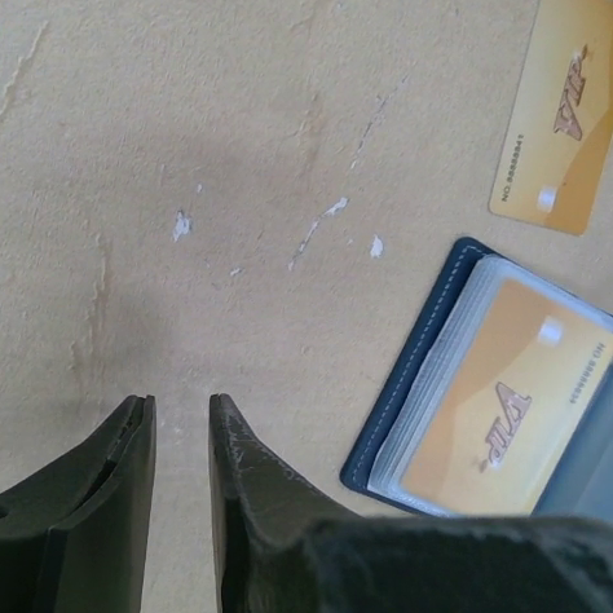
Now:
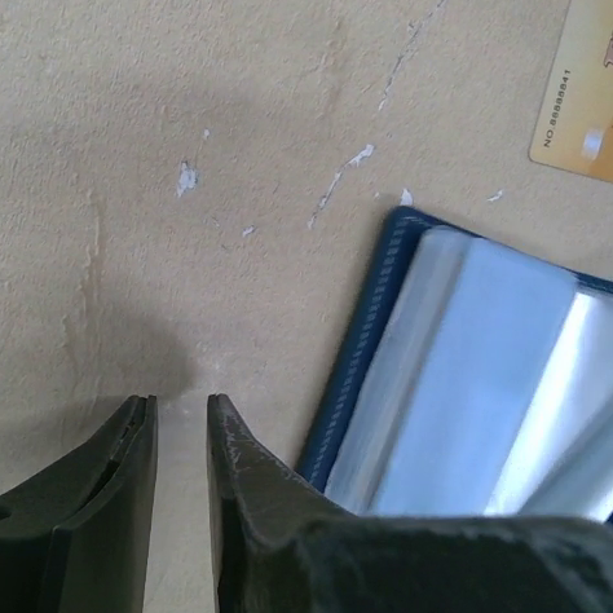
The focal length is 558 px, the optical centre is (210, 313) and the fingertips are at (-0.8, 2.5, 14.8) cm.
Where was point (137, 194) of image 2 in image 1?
[139, 238]
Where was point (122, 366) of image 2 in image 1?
[122, 388]
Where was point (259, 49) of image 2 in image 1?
[246, 117]
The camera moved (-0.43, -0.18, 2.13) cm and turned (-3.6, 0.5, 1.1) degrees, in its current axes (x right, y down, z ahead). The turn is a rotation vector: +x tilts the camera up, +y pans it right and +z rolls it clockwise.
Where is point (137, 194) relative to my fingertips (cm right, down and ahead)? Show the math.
In image 1: (139, 238)
Lens distortion: small
With the camera's turn undone = (139, 238) rotated by (3.6, -0.5, -1.1) degrees = (131, 203)
Parallax in y = 203 − 194 = 9 px, too small to triangulate
Depth by eye ≈ 14.1 cm
Right of the camera = (x − centre x) × depth ÷ focal length = (137 − 210) × 14.1 ÷ 558 = -1.8 cm
Down from the camera = (y − centre y) × depth ÷ focal length = (194 − 313) × 14.1 ÷ 558 = -3.0 cm
From the fingertips = (right, down, depth) − fingertips = (-1.8, -3.0, 14.1) − (-0.8, 2.5, 14.8) = (-1.0, -5.5, -0.7) cm
If I closed now, would that point be between the fingertips? no
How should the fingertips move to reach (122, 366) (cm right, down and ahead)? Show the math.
In image 1: (122, 388)
Lens distortion: small
With the camera's turn undone = (122, 388) rotated by (3.6, -0.5, -1.1) degrees = (119, 354)
Parallax in y = 354 − 366 = -12 px
Pixels from centre = 354 − 313 = 41 px
Depth = (focal length × move down − pixels from centre × move ahead) ÷ parallax = (558 × (-0.18) − 41 × 2.13) ÷ (-12) = (-100.44 − 87.33) ÷ (-12) = -187.77 ÷ (-12) = 15.6 cm
Right of the camera = (x − centre x) × depth ÷ focal length = (122 − 210) × 15.6 ÷ 558 = -2.5 cm
Down from the camera = (y − centre y) × depth ÷ focal length = (366 − 313) × 15.6 ÷ 558 = 1.5 cm
From the fingertips = (right, down, depth) − fingertips = (-2.5, 1.5, 15.6) − (-0.8, 2.5, 14.8) = (-1.7, -1.0, 0.8) cm
If I closed now, would that point be between the fingertips? maybe
